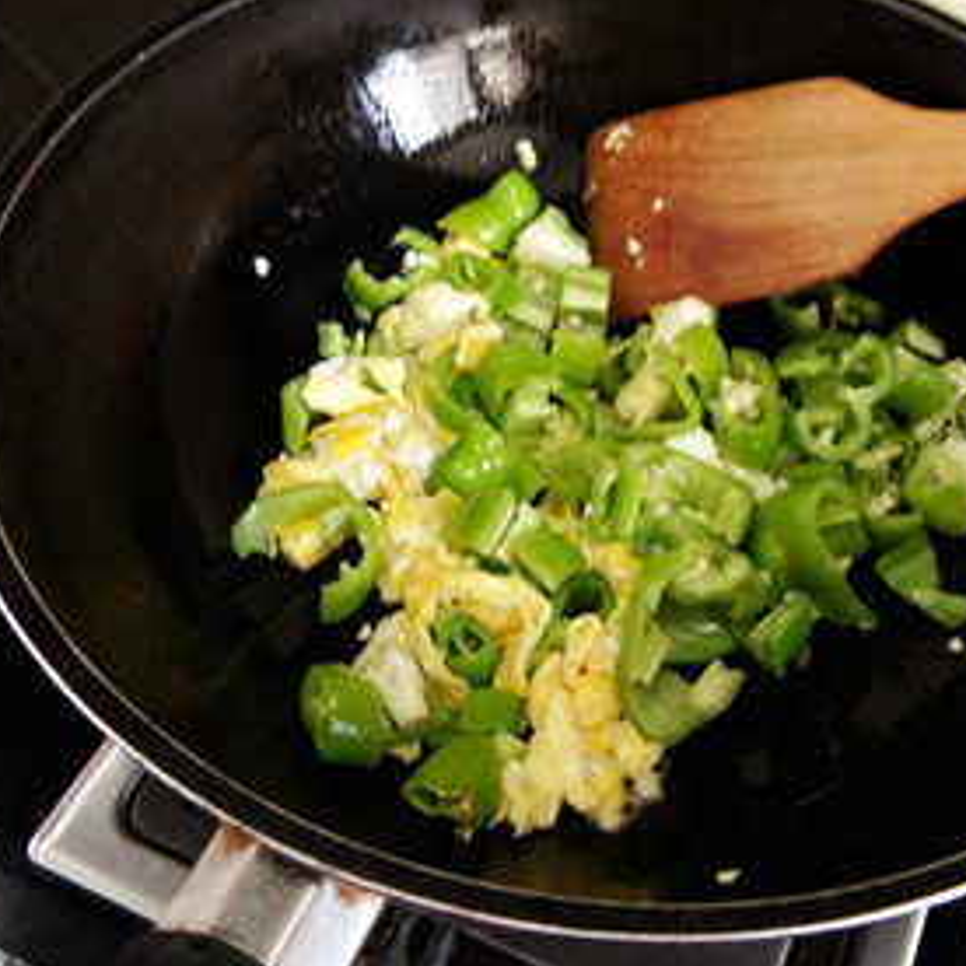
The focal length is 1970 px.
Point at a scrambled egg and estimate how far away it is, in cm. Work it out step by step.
Location: (449, 579)
Endpoints: (351, 355), (596, 824)
Size in the image = √((596 − 351)² + (824 − 355)²) = 529 px
Real size ≈ 13.0 cm
Depth = focal length × real size / size in the image = 1970 × 13.0 / 529 = 48.4 cm
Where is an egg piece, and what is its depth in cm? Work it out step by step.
Location: (579, 740)
Endpoints: (572, 810), (593, 617)
Size in the image = √((593 − 572)² + (810 − 617)²) = 194 px
Real size ≈ 4.6 cm
Depth = focal length × real size / size in the image = 1970 × 4.6 / 194 = 46.7 cm
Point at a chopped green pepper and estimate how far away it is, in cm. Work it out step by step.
Location: (656, 677)
Endpoints: (642, 565), (680, 740)
Size in the image = √((680 − 642)² + (740 − 565)²) = 179 px
Real size ≈ 4.3 cm
Depth = focal length × real size / size in the image = 1970 × 4.3 / 179 = 47.3 cm
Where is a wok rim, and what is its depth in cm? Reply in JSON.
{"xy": [439, 880], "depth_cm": 38.6}
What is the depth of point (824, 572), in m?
0.482
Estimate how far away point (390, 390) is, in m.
0.522
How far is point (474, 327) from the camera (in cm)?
52.8
